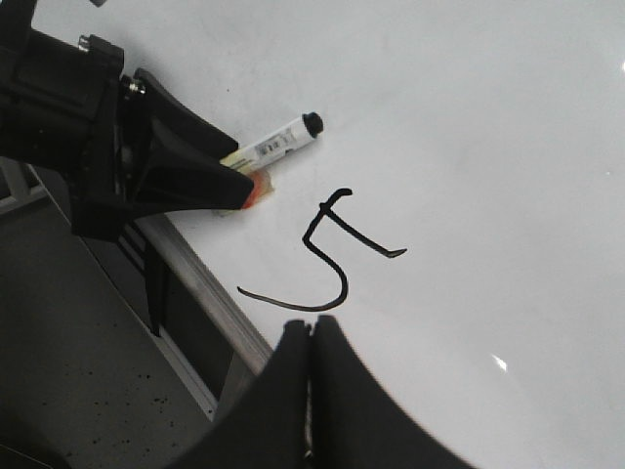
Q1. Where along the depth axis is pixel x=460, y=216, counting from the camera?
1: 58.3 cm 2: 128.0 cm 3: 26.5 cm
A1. 3

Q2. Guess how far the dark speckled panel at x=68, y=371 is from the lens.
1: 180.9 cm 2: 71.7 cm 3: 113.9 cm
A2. 3

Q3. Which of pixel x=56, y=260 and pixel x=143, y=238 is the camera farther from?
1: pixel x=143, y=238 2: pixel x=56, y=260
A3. 2

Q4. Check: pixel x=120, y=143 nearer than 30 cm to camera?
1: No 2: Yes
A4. 2

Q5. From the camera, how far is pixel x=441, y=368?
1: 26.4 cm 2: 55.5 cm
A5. 1

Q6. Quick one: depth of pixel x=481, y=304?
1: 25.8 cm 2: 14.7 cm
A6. 1

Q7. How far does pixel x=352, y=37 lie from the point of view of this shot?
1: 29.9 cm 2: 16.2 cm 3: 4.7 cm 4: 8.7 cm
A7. 1

